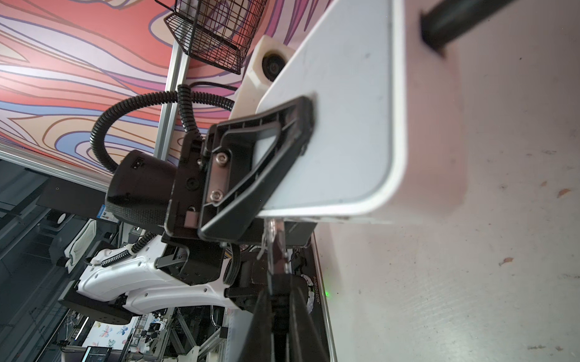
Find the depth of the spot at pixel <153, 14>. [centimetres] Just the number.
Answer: 36.9
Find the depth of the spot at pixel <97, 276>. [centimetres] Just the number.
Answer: 26.2
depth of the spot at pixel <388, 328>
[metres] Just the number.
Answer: 0.254
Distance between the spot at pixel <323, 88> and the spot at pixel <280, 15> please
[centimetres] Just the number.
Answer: 42.3
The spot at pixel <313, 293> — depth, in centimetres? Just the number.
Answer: 37.1
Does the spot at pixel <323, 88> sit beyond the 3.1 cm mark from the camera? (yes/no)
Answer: yes
